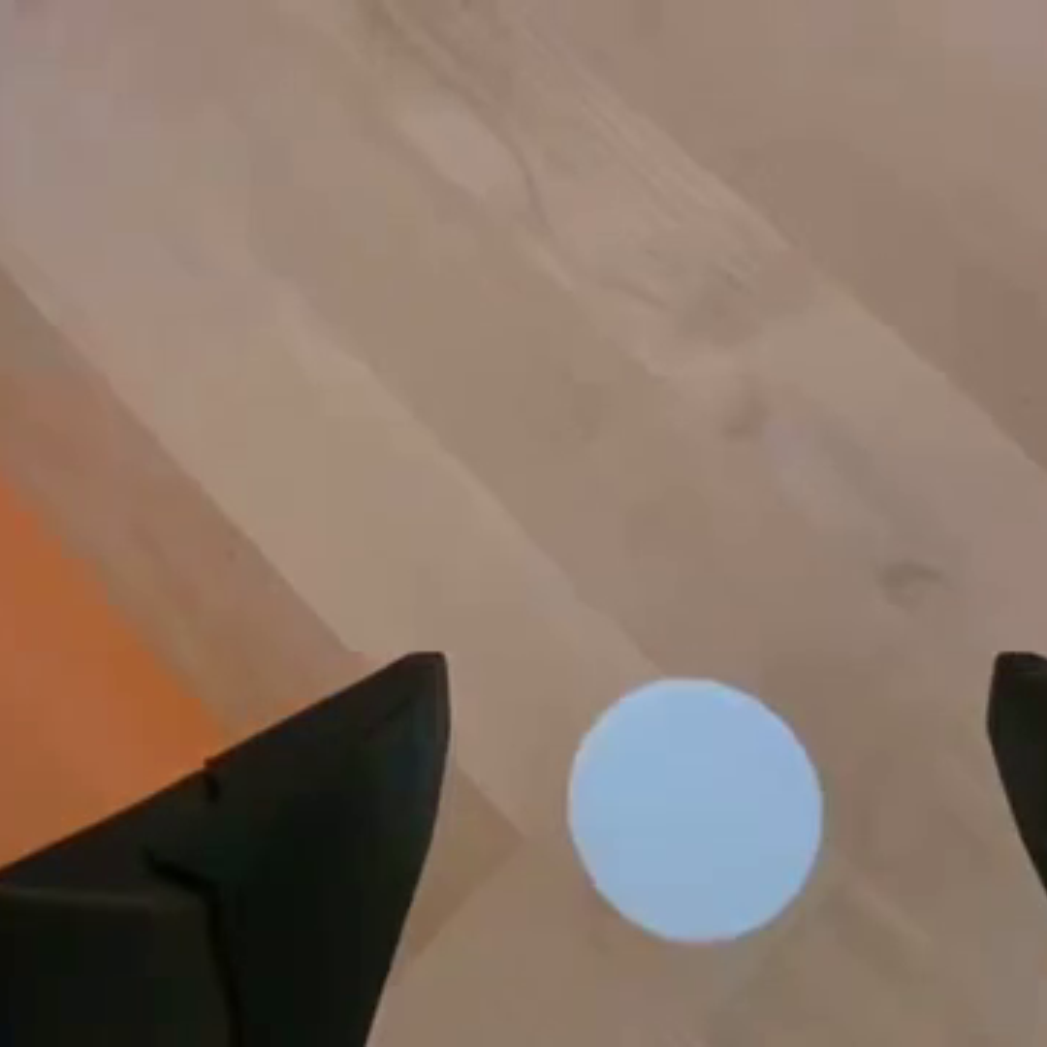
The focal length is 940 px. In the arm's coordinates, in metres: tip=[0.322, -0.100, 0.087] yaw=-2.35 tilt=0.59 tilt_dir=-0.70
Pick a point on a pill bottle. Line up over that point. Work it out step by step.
Pill bottle: pixel (696, 807)
Spot straight below the gripper: (701, 719)
Gap right in the picture ~ -0.002 m
Gap up in the picture ~ -0.020 m
Picture right, in the arm's axes = (cos(yaw), sin(yaw)) = (cos(-2.35), sin(-2.35)) = (-0.703, -0.711)
Picture up, in the arm's axes = (-sin(yaw), cos(yaw)) = (0.711, -0.703)
Move = gap right * picture right + gap up * picture up = -0.002 * (-0.703, -0.711) + (-0.020) * (0.711, -0.703) = (-0.013, 0.015) m
New position = tip + move = (0.322, -0.100) + (-0.013, 0.015) = (0.309, -0.085) m
Length of the move = sqrt((-0.013)**2 + 0.015**2) = 0.01985 m
Lined up already (within 0.02 m)? 0.01985 < 0.02, so yes
